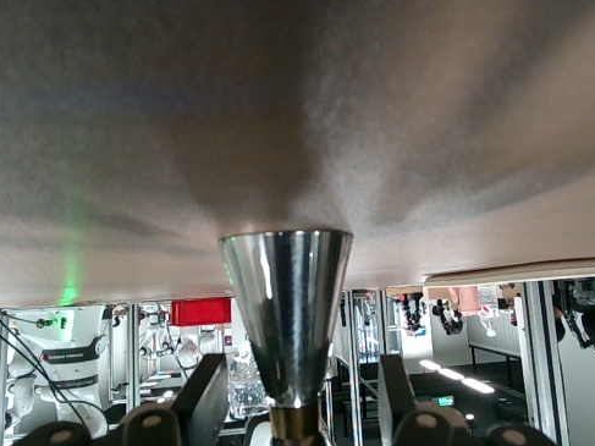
Question: Work out how far the small metal cup near 285,310 is from the camera's viewpoint. Roughly is fine.
Answer: 5 inches

Question: Which one's further back, the point at 49,28 or the point at 29,148?
Answer: the point at 29,148

Question: Find which of the point at 298,296 and the point at 490,253 lies farther from the camera.
Answer: the point at 490,253

Question: Camera-to-point at 550,373 range? Roughly is fine.
Answer: 31 inches

